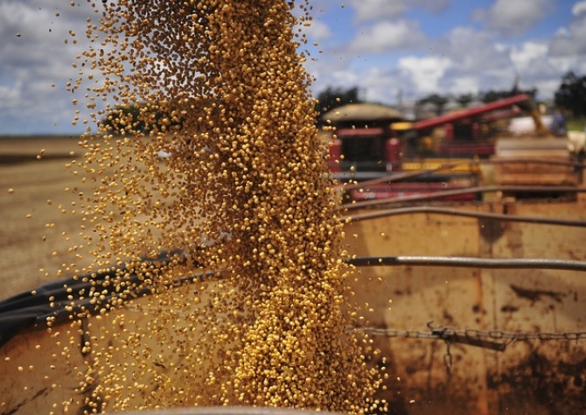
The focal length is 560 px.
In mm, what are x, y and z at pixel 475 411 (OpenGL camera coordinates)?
(1048, -1173, -3199)

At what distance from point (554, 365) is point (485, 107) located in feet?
25.2

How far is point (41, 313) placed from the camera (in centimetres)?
246

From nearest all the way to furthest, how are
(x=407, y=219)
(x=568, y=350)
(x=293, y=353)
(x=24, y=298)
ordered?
(x=293, y=353) < (x=24, y=298) < (x=568, y=350) < (x=407, y=219)

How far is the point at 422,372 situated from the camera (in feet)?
10.7

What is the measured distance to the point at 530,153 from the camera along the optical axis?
21.8ft

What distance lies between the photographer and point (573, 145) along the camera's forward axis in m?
9.57

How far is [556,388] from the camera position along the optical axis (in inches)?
124

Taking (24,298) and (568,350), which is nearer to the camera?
(24,298)

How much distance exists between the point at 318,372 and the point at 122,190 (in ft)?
3.69

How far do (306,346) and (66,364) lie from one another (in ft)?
3.68

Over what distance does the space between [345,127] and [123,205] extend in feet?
23.7

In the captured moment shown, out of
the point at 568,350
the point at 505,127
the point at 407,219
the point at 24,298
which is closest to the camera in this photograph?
the point at 24,298

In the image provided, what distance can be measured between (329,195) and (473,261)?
74 cm

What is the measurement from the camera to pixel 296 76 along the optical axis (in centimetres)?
230

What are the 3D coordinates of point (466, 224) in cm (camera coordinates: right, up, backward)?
(120, -12, -385)

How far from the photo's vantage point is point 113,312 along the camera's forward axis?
2588 millimetres

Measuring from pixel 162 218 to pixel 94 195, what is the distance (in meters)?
0.30

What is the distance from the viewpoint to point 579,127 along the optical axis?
32.8 metres

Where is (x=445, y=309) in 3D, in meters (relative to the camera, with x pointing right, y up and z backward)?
(0.92, -0.62, -3.37)

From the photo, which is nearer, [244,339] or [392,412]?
[244,339]

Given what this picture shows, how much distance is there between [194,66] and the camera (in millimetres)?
2307

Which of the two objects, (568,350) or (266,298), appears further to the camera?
(568,350)
